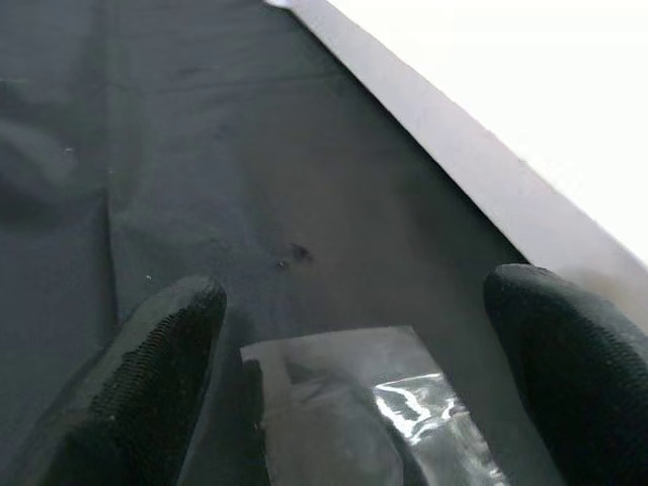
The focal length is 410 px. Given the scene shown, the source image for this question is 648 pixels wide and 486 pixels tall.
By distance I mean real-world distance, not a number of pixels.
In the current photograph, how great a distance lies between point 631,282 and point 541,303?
0.044 metres

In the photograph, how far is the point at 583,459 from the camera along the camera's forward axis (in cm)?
6.5

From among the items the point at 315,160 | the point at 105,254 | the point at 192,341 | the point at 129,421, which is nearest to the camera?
the point at 129,421

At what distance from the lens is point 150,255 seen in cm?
13.4

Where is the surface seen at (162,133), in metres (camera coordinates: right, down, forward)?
(-0.074, -0.047, 0.184)

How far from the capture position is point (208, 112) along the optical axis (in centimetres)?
20.1

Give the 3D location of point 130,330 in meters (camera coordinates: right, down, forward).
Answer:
(-0.034, 0.016, 0.071)

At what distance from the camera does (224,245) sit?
141 mm

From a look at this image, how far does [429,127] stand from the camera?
18.1 centimetres

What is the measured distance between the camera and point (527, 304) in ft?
0.267

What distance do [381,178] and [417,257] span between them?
0.151 ft

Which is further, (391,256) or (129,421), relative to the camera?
(391,256)

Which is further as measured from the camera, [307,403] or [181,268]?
[181,268]

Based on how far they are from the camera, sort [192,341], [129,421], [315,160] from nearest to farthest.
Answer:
[129,421] → [192,341] → [315,160]

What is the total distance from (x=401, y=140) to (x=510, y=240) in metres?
0.078

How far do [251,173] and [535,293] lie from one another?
0.121 m

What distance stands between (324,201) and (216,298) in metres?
0.077

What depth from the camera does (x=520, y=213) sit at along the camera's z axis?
13.8 centimetres

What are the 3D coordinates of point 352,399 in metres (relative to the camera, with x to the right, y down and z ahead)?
(0.006, 0.038, 0.099)

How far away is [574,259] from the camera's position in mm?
116

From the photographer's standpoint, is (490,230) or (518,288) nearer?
(518,288)

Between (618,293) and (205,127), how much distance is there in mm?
171

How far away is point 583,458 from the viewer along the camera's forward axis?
65 millimetres
